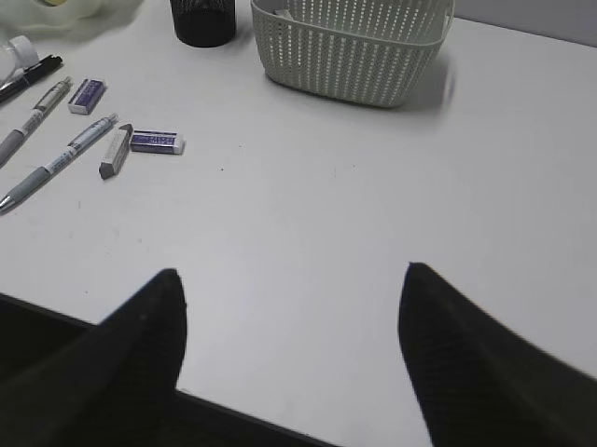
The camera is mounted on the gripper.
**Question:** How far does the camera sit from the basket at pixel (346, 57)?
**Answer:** Around 0.462m.

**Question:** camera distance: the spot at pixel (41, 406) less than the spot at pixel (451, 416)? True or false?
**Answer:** True.

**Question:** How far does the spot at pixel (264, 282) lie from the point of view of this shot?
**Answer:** Around 0.372m.

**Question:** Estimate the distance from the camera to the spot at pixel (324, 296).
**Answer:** Around 0.367m.

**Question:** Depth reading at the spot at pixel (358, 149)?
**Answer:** Around 0.472m.

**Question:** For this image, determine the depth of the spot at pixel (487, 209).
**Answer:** Around 0.431m.

